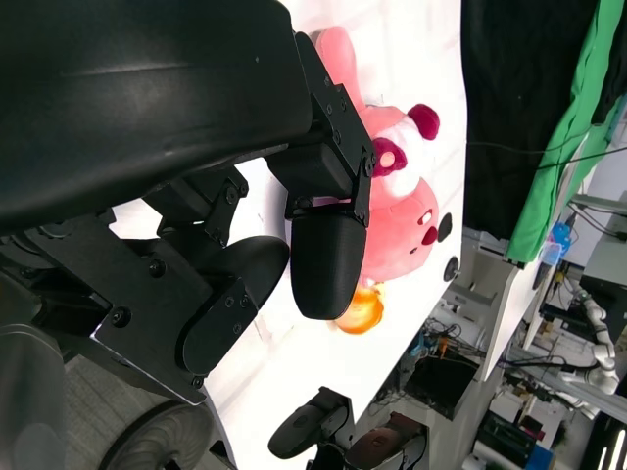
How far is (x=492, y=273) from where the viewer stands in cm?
338.2

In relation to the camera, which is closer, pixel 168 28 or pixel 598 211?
pixel 168 28

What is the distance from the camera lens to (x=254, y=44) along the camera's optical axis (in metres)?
0.081

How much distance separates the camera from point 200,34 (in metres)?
0.070

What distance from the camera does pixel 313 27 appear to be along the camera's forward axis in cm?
32.2

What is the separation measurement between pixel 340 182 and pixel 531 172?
36.13 inches

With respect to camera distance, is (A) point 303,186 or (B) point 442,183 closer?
(A) point 303,186

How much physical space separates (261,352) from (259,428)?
11.3 centimetres

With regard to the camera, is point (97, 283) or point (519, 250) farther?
point (519, 250)

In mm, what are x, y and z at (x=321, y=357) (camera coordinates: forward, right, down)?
(522, 4, 165)

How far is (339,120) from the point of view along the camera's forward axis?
0.124 metres

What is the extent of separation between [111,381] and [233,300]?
3.867ft

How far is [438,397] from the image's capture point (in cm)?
258.7

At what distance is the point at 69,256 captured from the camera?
0.231 ft

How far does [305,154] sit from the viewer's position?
0.121 meters

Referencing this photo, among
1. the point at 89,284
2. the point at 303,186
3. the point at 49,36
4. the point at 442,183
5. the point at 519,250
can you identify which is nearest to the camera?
the point at 49,36

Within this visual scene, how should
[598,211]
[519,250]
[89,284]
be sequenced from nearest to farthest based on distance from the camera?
[89,284]
[519,250]
[598,211]

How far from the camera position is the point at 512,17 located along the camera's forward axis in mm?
732

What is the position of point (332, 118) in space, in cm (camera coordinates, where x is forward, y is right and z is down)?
(12.0, 0.4, -3.6)

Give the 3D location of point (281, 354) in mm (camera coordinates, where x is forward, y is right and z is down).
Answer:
(445, -43, 138)

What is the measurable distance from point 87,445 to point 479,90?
53.81 inches

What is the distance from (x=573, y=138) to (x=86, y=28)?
1061mm

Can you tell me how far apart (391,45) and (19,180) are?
16.91 inches
